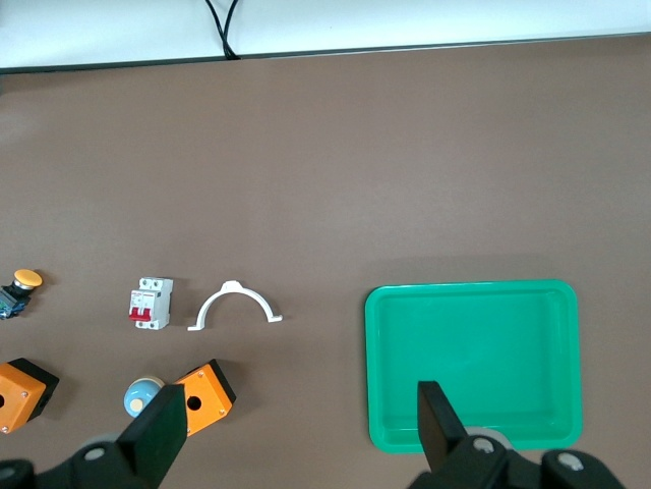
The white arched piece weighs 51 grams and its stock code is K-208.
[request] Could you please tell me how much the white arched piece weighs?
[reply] The white arched piece weighs 51 grams.
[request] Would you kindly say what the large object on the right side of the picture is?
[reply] A green plastic tray
[request] Any idea how far pixel column 283, row 102 is from pixel column 232, row 408 (inches)?
[reply] 20.2 in
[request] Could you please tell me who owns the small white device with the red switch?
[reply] I'm sorry, but the photo can't show who owns it.
[request] What's the camera depth reading for pixel column 51, row 25 (inches)?
[reply] 25.8 in
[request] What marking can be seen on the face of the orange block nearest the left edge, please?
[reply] A dark round spot
